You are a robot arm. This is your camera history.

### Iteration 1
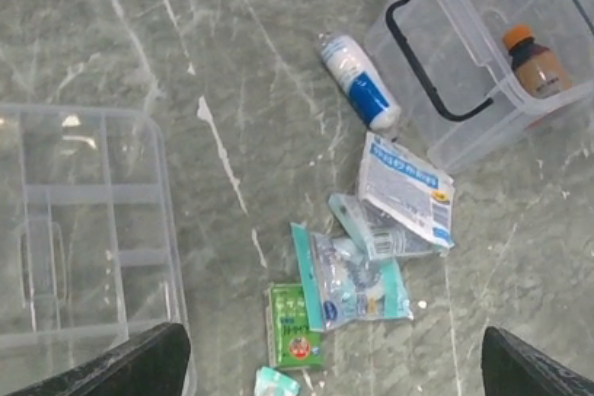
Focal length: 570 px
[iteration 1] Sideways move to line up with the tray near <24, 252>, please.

Left by 20.7 cm


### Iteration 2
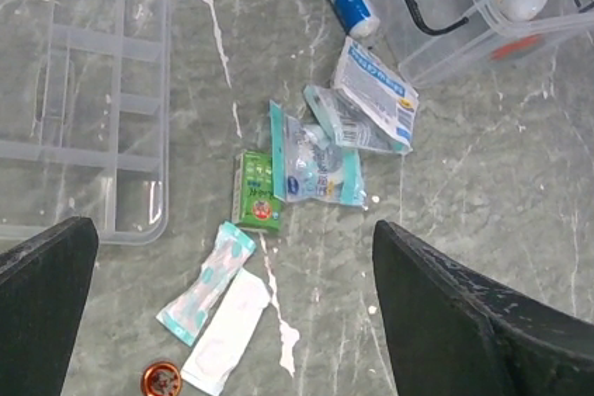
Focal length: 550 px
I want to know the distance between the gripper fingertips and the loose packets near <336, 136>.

29.9 cm


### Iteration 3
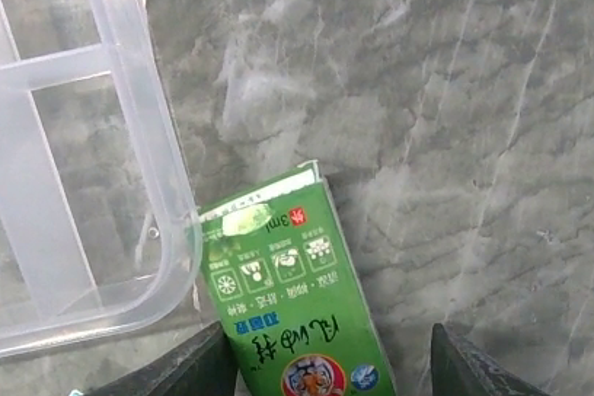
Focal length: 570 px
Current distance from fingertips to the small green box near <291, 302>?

2.6 cm

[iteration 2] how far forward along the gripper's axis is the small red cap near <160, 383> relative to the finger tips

3.7 cm


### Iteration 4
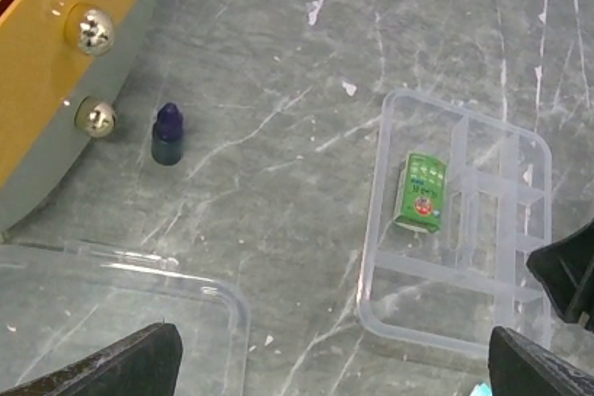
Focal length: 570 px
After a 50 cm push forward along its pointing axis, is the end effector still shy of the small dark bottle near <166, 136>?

Nope


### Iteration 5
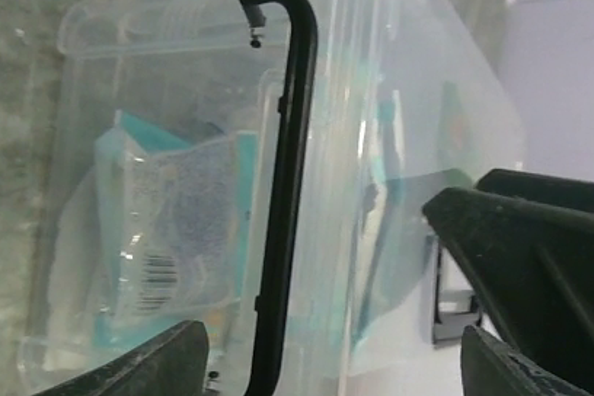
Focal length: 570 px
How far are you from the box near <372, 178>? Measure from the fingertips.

4.8 cm

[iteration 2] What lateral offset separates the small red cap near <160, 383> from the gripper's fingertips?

Left by 6.2 cm

